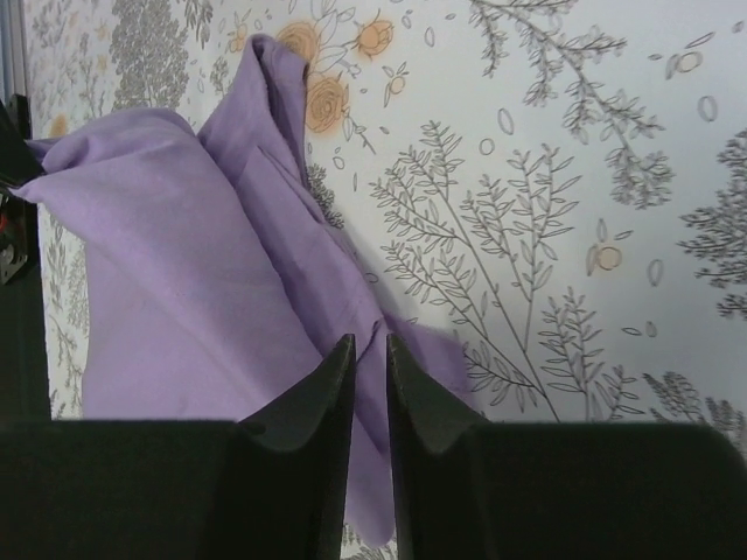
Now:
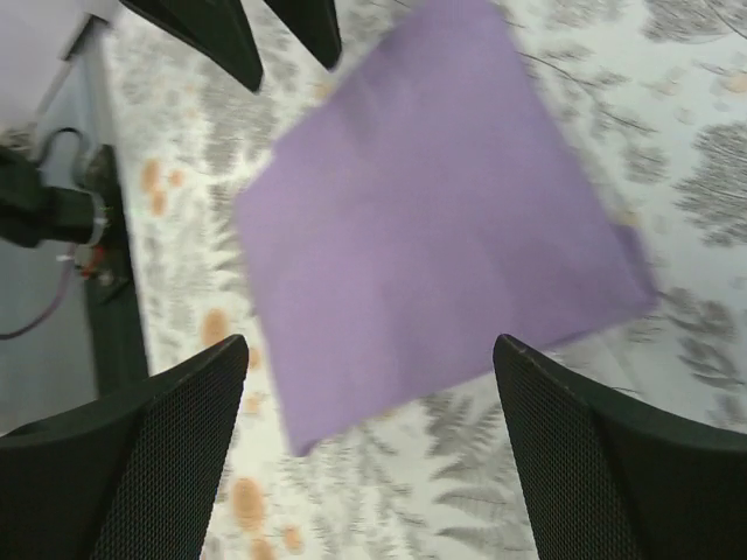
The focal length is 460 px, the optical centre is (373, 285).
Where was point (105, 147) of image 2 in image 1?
[18, 96]
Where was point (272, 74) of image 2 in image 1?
[187, 17]
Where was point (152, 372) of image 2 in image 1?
[49, 372]
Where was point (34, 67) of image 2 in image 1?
out of view
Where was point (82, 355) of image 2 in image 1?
out of view
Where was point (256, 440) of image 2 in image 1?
hidden
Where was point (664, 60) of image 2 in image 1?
[689, 18]
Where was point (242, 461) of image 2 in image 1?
hidden
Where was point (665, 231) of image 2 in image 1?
[664, 283]
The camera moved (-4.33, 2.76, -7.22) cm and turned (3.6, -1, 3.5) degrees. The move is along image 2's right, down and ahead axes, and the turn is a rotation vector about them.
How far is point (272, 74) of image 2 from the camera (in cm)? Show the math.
Same point in image 1: (187, 17)
Lens distortion: small
With the camera's turn undone = (187, 17) rotated by (-3.6, 1, -3.5) degrees = (188, 67)
Parallax in x = 188 - 272 = -84 px
Pixels from centre = 188 - 373 = -185 px
Depth = (focal length * move right - pixels from centre * move ahead) / parallax = (460 * (-4.33) - (-185) * (-7.22)) / (-84) = (-1991.8 - 1335.7) / (-84) = -3327.5 / (-84) = 39.6 cm
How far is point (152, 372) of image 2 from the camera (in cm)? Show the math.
Same point in image 1: (49, 372)
Lens distortion: small
With the camera's turn undone = (49, 372) rotated by (-3.6, 1, -3.5) degrees = (63, 421)
Parallax in x = 63 - 152 = -89 px
Pixels from centre = 63 - 373 = -310 px
Depth = (focal length * move right - pixels from centre * move ahead) / parallax = (460 * (-4.33) - (-310) * (-7.22)) / (-89) = (-1991.8 - 2238.2) / (-89) = -4230 / (-89) = 47.5 cm
